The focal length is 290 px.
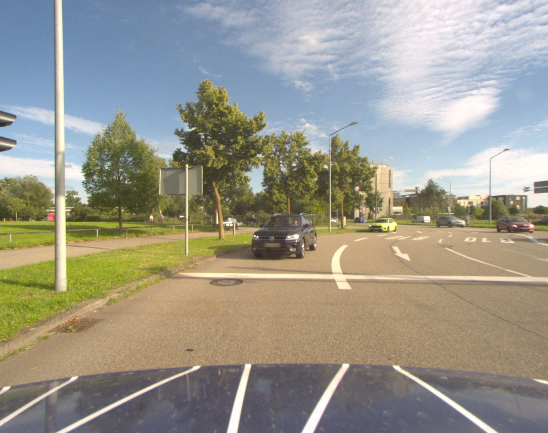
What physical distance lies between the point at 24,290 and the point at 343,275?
7.64 metres

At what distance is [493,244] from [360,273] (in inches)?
473

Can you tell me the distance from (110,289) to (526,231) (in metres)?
33.4

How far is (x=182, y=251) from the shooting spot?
13.0 meters

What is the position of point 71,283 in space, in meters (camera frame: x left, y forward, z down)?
(4.84, 6.41, 1.58)

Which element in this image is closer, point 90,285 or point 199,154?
point 90,285

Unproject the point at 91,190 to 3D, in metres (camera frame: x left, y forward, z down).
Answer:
(13.41, 19.99, -1.88)

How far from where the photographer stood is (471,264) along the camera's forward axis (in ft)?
32.9

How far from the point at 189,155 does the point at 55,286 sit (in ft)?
39.5

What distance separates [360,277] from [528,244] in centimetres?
1355

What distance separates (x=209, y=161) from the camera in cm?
1392

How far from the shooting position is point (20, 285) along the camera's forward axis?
6131 mm

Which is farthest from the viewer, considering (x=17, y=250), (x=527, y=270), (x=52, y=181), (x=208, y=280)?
(x=17, y=250)

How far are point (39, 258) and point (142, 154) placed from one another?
34.9ft

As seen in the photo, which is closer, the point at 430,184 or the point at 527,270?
the point at 527,270

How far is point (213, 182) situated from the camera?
16.6 meters

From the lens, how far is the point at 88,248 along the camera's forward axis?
12779 mm

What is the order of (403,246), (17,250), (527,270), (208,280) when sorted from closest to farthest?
(208,280)
(527,270)
(17,250)
(403,246)

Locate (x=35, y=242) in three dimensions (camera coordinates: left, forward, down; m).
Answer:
(12.87, 14.37, 1.38)

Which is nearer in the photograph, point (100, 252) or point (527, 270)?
point (527, 270)

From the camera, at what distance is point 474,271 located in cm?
872

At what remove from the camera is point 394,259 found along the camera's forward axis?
10.9 meters

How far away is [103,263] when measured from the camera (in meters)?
9.18
